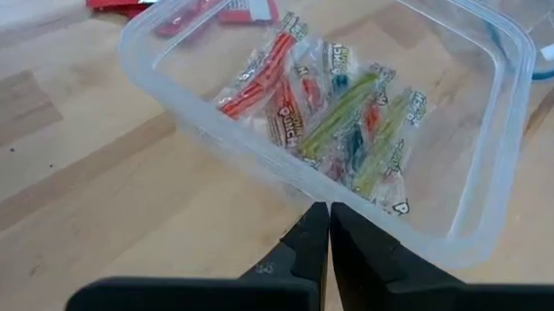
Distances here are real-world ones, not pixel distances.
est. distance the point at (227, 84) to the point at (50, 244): 13.7 cm.
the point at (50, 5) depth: 23.3 cm.
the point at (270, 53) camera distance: 22.9 cm.
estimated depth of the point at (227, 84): 22.2 cm.
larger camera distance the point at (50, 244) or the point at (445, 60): The point at (445, 60).
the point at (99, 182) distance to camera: 17.6 cm.
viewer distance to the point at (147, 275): 16.0 cm.
